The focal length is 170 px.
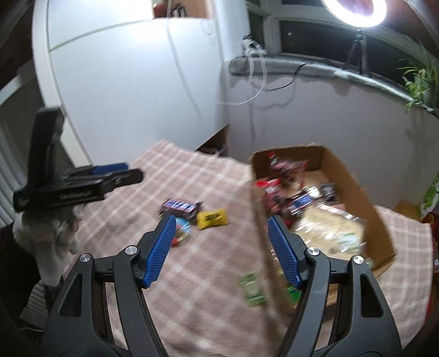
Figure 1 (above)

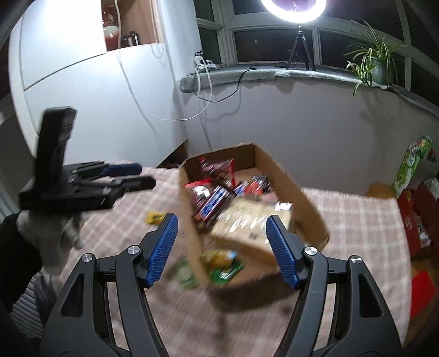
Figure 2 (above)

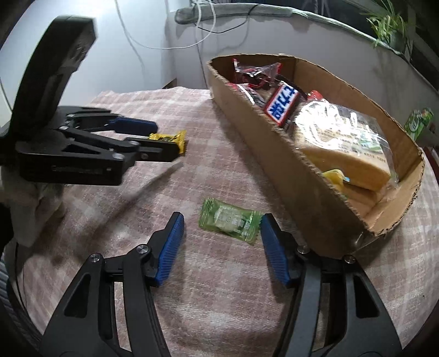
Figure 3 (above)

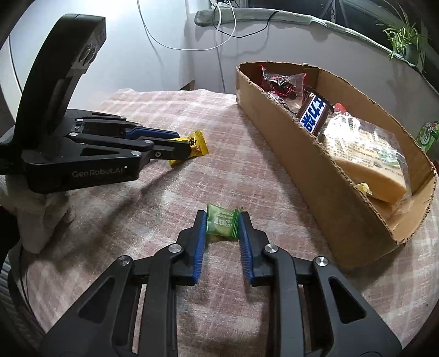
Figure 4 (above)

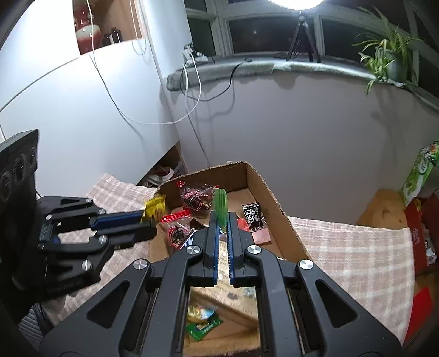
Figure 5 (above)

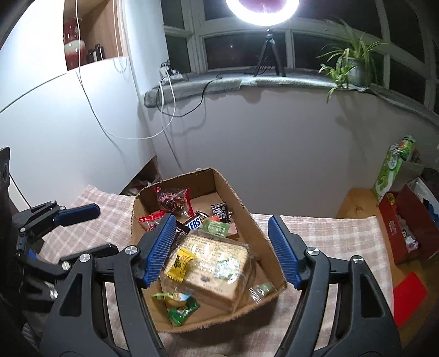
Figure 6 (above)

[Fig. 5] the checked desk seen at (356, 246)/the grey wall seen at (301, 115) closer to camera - the checked desk
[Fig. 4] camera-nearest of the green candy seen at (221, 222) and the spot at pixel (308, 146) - the spot at pixel (308, 146)
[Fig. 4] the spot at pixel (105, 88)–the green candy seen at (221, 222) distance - 42.2 centimetres
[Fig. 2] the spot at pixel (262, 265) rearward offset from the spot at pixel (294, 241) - 12.3 centimetres
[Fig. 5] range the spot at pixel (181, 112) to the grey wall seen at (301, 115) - 48.9 centimetres
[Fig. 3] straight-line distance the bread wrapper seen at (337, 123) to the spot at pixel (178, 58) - 69.4 centimetres
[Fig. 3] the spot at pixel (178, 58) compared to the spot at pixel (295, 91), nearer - the spot at pixel (295, 91)
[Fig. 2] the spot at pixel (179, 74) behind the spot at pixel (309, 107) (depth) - 17.0 centimetres
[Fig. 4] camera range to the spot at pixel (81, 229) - 12.0 centimetres
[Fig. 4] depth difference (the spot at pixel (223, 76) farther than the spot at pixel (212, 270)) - 51.9 centimetres
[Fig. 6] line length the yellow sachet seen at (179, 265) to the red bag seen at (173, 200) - 13.1 centimetres
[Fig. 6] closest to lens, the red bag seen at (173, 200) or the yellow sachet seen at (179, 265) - the yellow sachet
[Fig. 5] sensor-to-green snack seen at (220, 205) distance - 12.0 centimetres
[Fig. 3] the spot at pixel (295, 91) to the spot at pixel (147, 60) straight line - 55.2 centimetres
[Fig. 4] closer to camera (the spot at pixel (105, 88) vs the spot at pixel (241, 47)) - the spot at pixel (105, 88)
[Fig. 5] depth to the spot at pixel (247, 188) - 31.6 centimetres
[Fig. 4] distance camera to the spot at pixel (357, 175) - 11.1 centimetres
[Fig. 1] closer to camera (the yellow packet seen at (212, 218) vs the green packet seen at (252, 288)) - the green packet
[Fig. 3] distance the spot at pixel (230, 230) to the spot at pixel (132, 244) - 7.9 centimetres
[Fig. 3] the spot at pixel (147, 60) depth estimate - 45.6 centimetres
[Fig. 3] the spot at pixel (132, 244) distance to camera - 11.3 centimetres
